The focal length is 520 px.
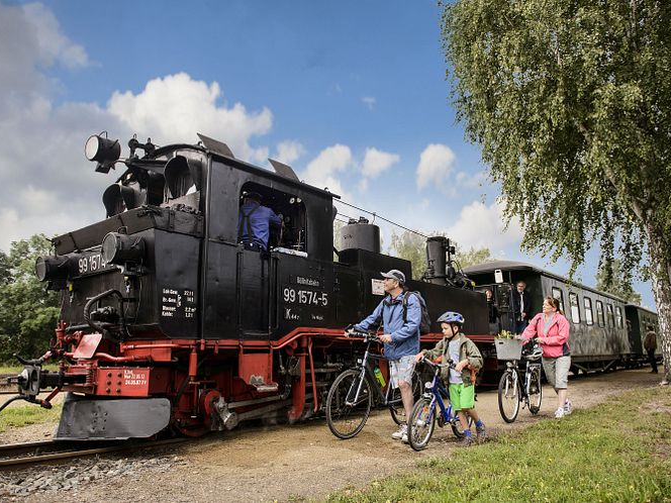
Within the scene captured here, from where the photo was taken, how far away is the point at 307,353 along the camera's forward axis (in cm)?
712

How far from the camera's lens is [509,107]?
1264 cm

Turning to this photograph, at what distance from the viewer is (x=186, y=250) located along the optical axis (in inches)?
241

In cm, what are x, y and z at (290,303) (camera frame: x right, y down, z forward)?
(-61, 71, 711)

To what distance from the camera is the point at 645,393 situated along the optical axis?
10367mm

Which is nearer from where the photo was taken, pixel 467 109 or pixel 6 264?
pixel 467 109

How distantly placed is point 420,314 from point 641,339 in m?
22.4

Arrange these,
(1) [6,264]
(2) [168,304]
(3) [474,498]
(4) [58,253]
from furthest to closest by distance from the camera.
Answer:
(1) [6,264], (4) [58,253], (2) [168,304], (3) [474,498]

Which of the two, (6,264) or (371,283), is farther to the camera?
(6,264)

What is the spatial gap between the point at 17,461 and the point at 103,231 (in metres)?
2.82

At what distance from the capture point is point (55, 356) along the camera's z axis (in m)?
6.79

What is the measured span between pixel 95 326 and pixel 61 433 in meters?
1.24

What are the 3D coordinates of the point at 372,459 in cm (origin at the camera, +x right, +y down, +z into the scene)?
(37, 210, 526)

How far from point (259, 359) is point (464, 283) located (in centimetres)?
659

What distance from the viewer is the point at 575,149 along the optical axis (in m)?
13.5

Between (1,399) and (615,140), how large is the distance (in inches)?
574

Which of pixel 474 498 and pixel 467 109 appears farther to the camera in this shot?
pixel 467 109

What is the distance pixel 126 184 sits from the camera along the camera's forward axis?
25.6 feet

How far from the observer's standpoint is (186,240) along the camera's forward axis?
6.13m

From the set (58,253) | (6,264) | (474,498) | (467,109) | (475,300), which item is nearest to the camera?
(474,498)

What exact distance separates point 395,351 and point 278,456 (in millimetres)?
1758

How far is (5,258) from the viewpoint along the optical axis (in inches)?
1353

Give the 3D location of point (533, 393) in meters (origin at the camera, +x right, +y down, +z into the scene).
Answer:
(3.10, 2.23, 8.16)
